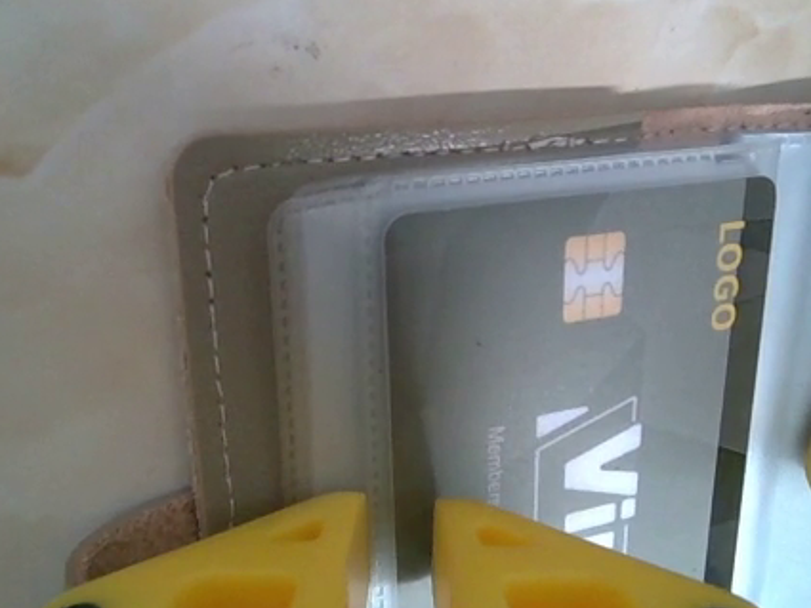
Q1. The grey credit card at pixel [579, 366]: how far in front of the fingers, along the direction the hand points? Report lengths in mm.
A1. 13 millimeters.

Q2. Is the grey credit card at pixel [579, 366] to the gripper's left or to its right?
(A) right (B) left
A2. (A) right

